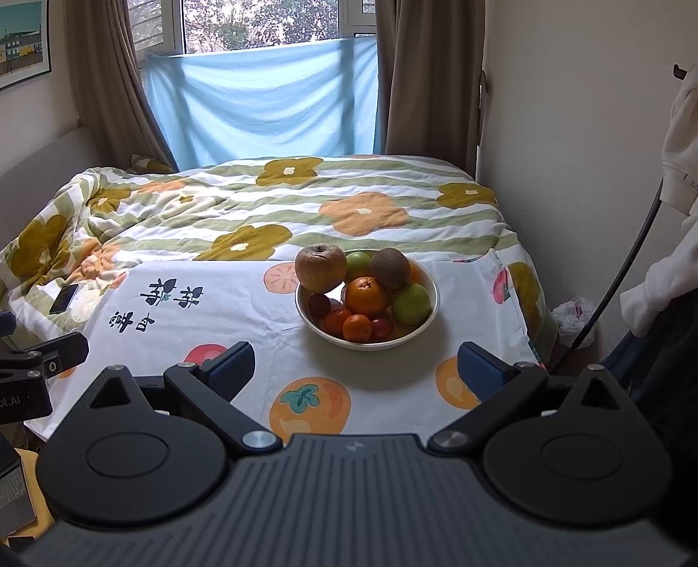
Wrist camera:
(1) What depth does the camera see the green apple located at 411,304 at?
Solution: Measured from the camera, the green apple located at 411,304 is 408 mm away.
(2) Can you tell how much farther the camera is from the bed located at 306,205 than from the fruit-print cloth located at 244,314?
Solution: The depth gap between the fruit-print cloth located at 244,314 and the farther bed located at 306,205 is 626 mm.
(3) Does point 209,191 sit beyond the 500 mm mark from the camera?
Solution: Yes.
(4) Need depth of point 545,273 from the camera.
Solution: Point 545,273 lies at roughly 994 mm from the camera.
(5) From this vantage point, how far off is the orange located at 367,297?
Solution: From where the picture was taken, the orange located at 367,297 is about 413 mm away.
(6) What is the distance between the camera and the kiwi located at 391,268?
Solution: The kiwi located at 391,268 lies at roughly 417 mm from the camera.
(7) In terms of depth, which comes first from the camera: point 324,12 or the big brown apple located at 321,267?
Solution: Checking point 324,12 against the big brown apple located at 321,267, the one with less depth is the big brown apple located at 321,267.
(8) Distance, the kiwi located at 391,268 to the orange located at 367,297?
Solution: Straight-line distance, the kiwi located at 391,268 to the orange located at 367,297: 48 mm.
